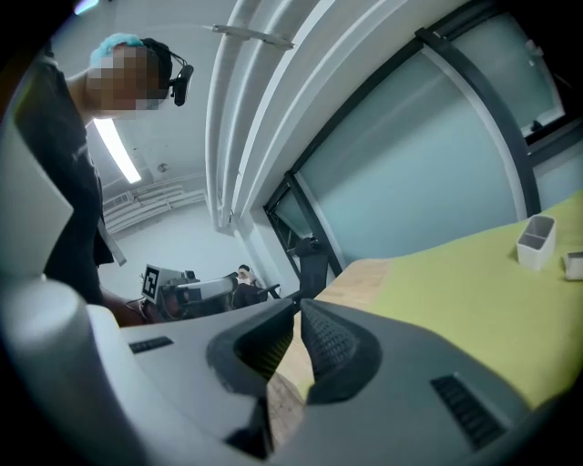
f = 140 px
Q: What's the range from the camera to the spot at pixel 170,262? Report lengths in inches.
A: 79.0 inches
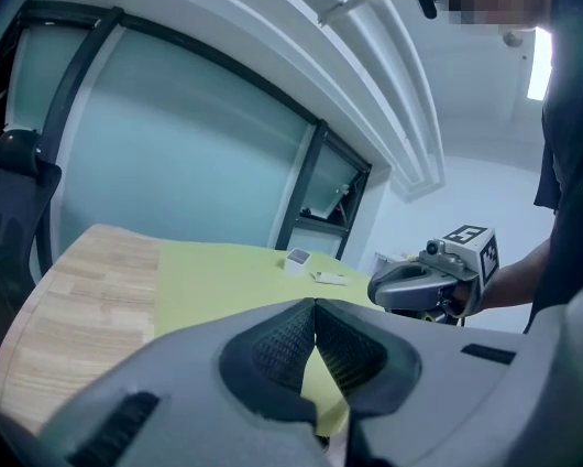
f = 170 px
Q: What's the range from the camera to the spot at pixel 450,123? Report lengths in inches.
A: 63.7 inches
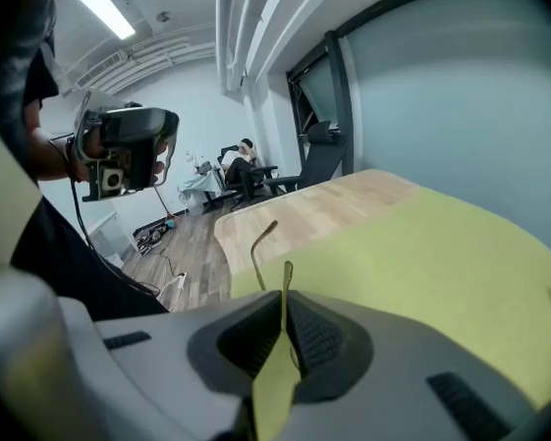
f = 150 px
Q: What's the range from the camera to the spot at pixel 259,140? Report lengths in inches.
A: 88.3 inches
